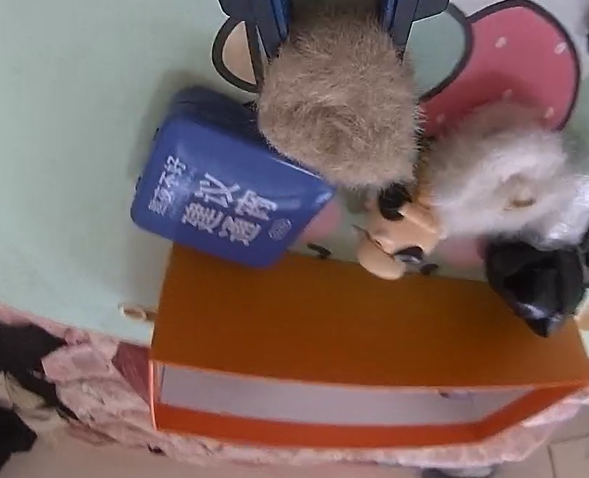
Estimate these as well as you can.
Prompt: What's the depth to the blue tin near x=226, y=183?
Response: About 15.3 cm from the camera.

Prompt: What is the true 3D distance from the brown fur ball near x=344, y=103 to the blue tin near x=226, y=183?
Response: It's about 5.8 cm.

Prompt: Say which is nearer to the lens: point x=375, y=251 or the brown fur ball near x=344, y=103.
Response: The brown fur ball near x=344, y=103 is the nearer one.

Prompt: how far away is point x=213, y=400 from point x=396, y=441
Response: approx 12.9 cm

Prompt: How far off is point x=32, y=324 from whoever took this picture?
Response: Around 74.4 cm.

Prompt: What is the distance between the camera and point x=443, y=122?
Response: That's 15.4 cm.

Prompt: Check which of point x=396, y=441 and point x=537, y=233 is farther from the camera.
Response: The more distant is point x=396, y=441.

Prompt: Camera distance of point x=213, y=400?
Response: Maybe 28.0 cm.

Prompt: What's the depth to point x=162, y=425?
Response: 26.1 cm from the camera.

